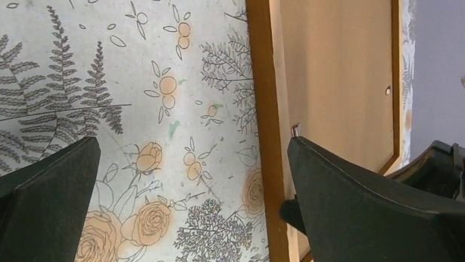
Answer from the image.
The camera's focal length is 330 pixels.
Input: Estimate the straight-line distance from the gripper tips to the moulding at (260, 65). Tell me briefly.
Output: Distance is 120 millimeters.
